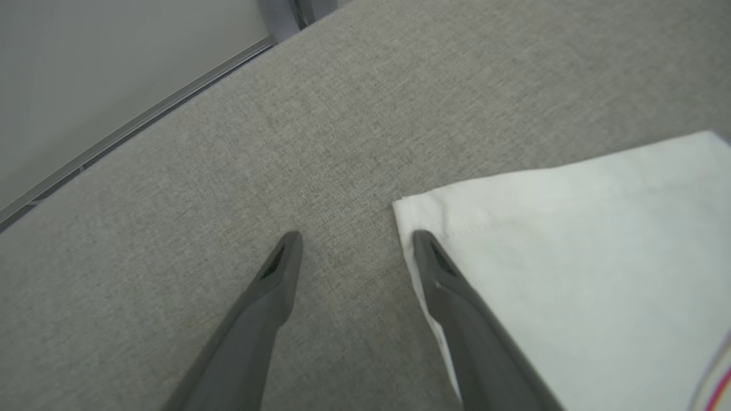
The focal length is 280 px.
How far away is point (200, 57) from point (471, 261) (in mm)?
469

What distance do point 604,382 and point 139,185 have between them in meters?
0.20

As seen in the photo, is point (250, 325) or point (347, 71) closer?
point (250, 325)

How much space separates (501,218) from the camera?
103 mm

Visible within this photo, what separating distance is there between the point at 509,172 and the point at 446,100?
3.9 centimetres

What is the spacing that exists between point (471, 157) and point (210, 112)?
115mm

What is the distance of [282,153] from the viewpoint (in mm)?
117

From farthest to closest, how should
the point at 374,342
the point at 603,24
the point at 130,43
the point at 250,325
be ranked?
1. the point at 130,43
2. the point at 603,24
3. the point at 374,342
4. the point at 250,325

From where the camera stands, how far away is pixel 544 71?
114mm

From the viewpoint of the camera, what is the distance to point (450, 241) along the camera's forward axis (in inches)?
4.08

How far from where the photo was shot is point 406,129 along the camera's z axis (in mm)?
114

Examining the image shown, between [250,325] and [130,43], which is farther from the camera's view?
[130,43]

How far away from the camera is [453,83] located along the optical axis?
11.7cm

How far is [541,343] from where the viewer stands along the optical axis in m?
0.09

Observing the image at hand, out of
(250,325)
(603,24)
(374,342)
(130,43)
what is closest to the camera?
(250,325)

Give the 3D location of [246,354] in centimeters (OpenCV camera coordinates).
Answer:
(-2.8, 3.3, 6.5)

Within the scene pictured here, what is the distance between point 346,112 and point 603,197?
107mm

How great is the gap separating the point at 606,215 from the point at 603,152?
0.03 metres

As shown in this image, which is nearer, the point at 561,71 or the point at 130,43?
the point at 561,71

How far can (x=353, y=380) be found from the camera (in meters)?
0.09

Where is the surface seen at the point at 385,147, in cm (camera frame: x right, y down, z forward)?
(0.8, -2.8, 11.3)

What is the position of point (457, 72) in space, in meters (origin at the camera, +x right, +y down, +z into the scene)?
(0.040, -0.062, 0.118)

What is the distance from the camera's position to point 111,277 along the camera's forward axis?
0.11 m
